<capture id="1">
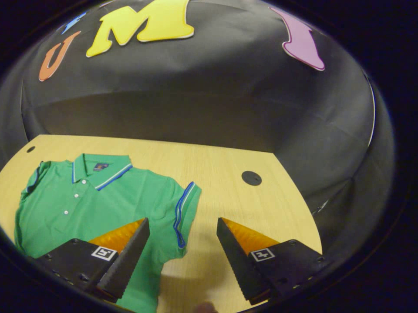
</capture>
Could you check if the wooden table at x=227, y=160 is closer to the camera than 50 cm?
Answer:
Yes.
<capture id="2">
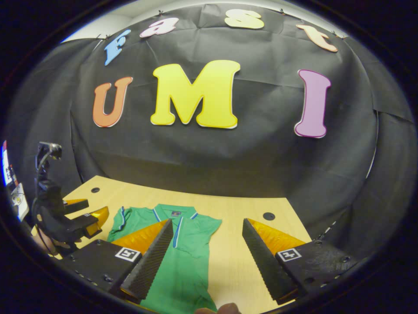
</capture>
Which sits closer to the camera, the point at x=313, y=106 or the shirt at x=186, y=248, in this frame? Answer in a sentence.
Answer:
In the comparison between the point at x=313, y=106 and the shirt at x=186, y=248, the closer to the camera is the shirt at x=186, y=248.
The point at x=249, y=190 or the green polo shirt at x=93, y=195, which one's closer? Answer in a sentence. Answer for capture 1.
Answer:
Of the green polo shirt at x=93, y=195 and the point at x=249, y=190, the camera is closer to the green polo shirt at x=93, y=195.
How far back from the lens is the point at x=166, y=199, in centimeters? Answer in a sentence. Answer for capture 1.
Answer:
Looking through the camera, the point at x=166, y=199 is about 23.1 cm away.
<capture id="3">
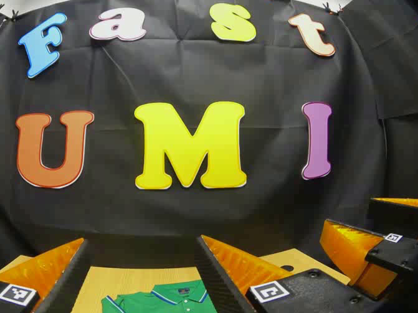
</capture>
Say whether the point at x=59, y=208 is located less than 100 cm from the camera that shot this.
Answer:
Yes.
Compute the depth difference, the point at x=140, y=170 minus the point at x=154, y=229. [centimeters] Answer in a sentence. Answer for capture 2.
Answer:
Along the viewing axis, the point at x=140, y=170 lies beyond the point at x=154, y=229 by 50.2 cm.
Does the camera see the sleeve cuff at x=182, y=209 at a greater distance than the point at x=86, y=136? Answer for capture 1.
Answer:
No.
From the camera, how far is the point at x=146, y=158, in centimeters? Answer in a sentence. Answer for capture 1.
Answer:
The z-distance from the camera to the point at x=146, y=158 is 32.5 cm.
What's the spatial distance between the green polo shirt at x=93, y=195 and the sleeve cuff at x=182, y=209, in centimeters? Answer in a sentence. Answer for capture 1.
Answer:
The segment joining the green polo shirt at x=93, y=195 and the sleeve cuff at x=182, y=209 has a length of 17.3 cm.
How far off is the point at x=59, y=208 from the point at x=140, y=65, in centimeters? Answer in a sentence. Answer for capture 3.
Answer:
The point at x=140, y=65 and the point at x=59, y=208 are 58.0 cm apart.
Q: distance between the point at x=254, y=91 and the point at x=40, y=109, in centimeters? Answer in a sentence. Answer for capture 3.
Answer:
A straight line from the point at x=254, y=91 to the point at x=40, y=109 would be 73.0 cm long.
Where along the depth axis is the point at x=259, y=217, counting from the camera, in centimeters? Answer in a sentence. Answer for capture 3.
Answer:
As far as I can tell, the point at x=259, y=217 is 65.3 cm from the camera.
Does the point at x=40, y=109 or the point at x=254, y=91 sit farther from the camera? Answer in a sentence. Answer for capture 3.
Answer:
Between the point at x=40, y=109 and the point at x=254, y=91, the one lying at greater depth is the point at x=254, y=91.
